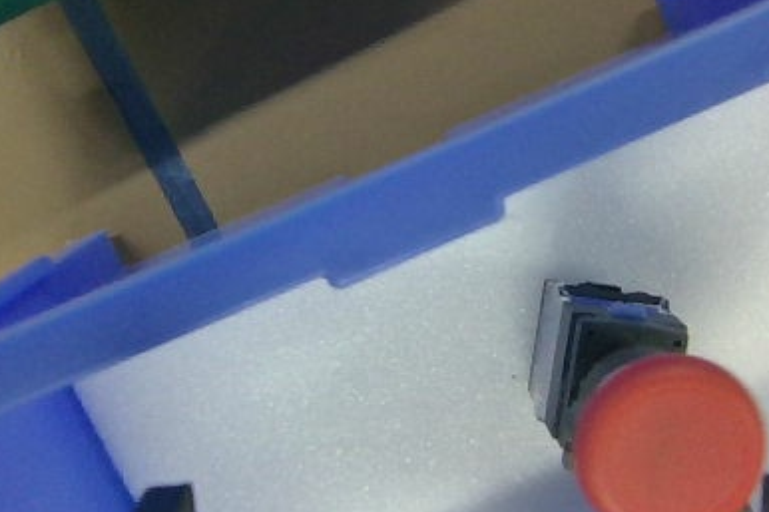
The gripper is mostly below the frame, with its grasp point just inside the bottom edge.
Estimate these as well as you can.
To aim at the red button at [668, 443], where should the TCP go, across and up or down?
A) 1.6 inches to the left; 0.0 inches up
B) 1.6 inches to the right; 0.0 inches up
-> B) 1.6 inches to the right; 0.0 inches up
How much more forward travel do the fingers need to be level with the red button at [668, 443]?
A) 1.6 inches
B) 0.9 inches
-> B) 0.9 inches
